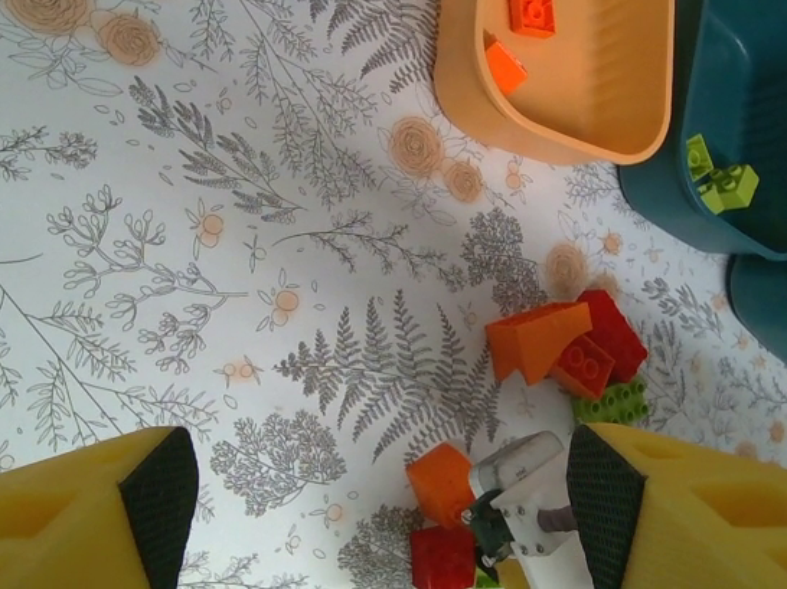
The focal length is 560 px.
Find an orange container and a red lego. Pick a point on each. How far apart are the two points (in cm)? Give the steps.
Orange container: at (591, 101), depth ≈ 42.3 cm
Red lego: at (611, 334), depth ≈ 39.5 cm
Offset in the image plane ≈ 17.2 cm
Depth offset = 42.3 − 39.5 = 2.8 cm
Straight-line distance = √(offset in the image plane² + depth offset²) = √(17.2² + 2.8²) = 17.4 cm
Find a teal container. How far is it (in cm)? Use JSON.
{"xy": [748, 42], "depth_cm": 51.6}
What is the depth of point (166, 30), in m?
0.297
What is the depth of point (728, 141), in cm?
50.7
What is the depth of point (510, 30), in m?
0.400
